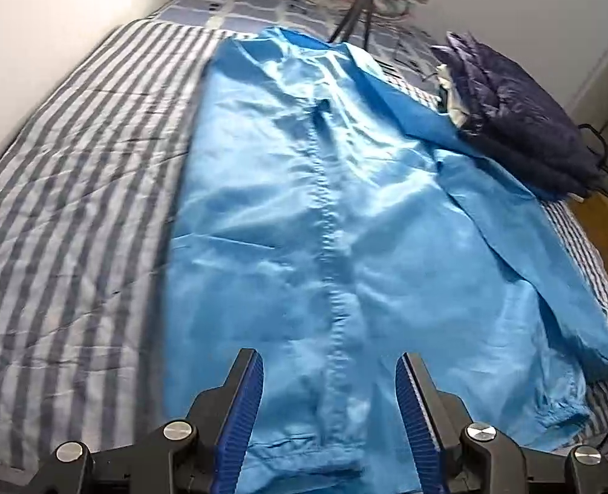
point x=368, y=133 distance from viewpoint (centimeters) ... 52
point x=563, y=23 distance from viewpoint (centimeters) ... 145
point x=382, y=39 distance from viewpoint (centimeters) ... 106
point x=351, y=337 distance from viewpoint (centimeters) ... 28
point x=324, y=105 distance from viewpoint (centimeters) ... 48
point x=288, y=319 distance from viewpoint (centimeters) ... 28
